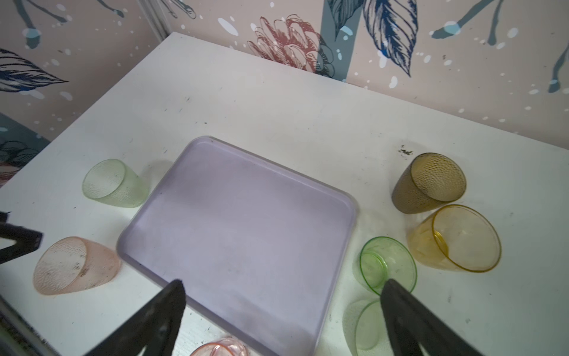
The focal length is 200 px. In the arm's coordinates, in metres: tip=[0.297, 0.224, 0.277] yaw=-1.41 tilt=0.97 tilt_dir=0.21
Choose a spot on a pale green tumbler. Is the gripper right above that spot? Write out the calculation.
Pale green tumbler: pixel (123, 187)
Where the gripper would land: (294, 290)
Offset right in the image ≈ -0.288 m
Offset up in the image ≈ 0.148 m
Image right, in the arm's axes = (cos(yaw), sin(yaw)) = (cos(-1.41), sin(-1.41)) = (0.160, -0.987)
Image up, in the arm's axes = (-sin(yaw), cos(yaw)) = (0.987, 0.160)
Move = offset right · image right + offset up · image up = -0.288 · (0.160, -0.987) + 0.148 · (0.987, 0.160) = (0.100, 0.308) m
New position = tip + move = (0.297, 0.224) + (0.100, 0.308) = (0.397, 0.532) m
Distance to move = √(0.100² + 0.308²) = 0.324 m
Lined up (within 0.02 m)? 0.324 ≥ 0.02, so no
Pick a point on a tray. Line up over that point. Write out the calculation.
Tray: pixel (238, 226)
Where the gripper would land: (294, 290)
Offset right in the image ≈ -0.102 m
Offset up in the image ≈ 0.098 m
Image right, in the arm's axes = (cos(yaw), sin(yaw)) = (cos(-1.41), sin(-1.41)) = (0.160, -0.987)
Image up, in the arm's axes = (-sin(yaw), cos(yaw)) = (0.987, 0.160)
Move = offset right · image right + offset up · image up = -0.102 · (0.160, -0.987) + 0.098 · (0.987, 0.160) = (0.080, 0.116) m
New position = tip + move = (0.297, 0.224) + (0.080, 0.116) = (0.377, 0.340) m
Distance to move = √(0.080² + 0.116²) = 0.141 m
Lined up before moving (within 0.02 m)? 0.141 ≥ 0.02, so no
